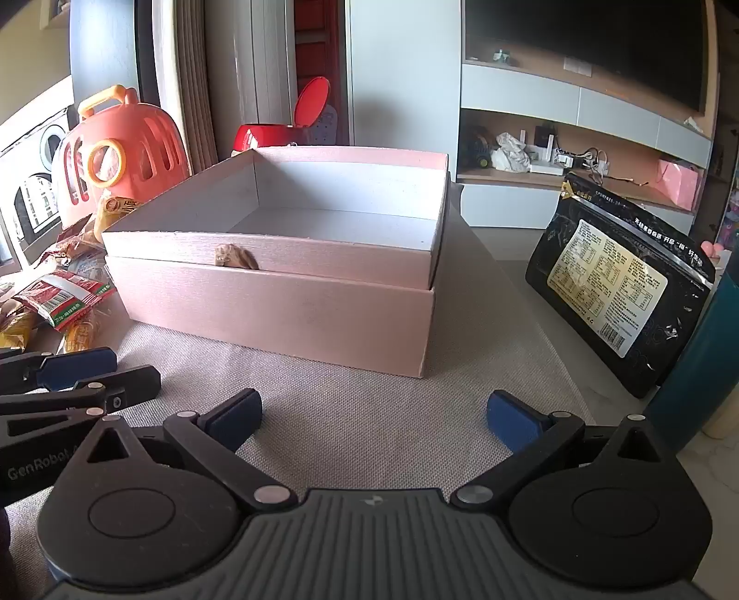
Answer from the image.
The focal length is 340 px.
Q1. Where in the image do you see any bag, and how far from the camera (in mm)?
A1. 614,286, 307 millimeters

